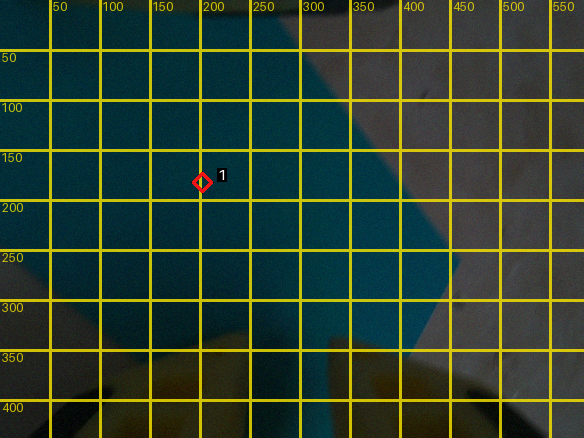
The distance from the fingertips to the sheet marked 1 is 5 centimetres.
